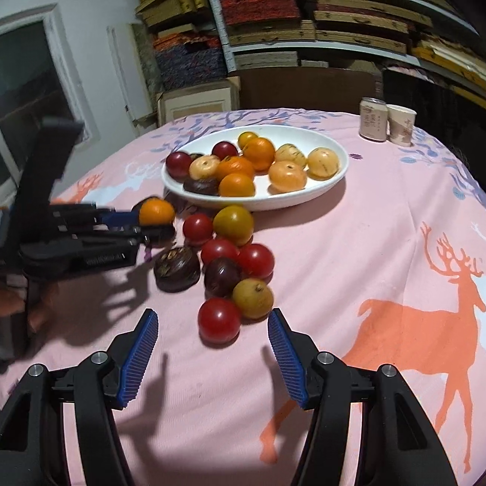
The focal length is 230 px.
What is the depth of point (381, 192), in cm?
23.0
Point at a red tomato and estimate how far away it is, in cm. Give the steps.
Pixel: (218, 320)
Edge pixels: (197, 322), (241, 322)
Size in the image = 241 - 197 = 44 px
True size ≈ 2.8 cm
Distance from the camera = focal length · true size / size in the image = 230 · 2.8 / 44 = 14.6 cm
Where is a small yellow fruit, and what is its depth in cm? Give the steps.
Pixel: (253, 298)
Edge pixels: (237, 308), (270, 288)
Size in the image = √((270 - 237)² + (308 - 288)²) = 39 px
True size ≈ 2.5 cm
Distance from the camera = focal length · true size / size in the image = 230 · 2.5 / 39 = 14.7 cm
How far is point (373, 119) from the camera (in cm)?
32.3
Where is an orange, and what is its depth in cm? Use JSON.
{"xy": [157, 211], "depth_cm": 21.7}
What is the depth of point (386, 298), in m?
0.134
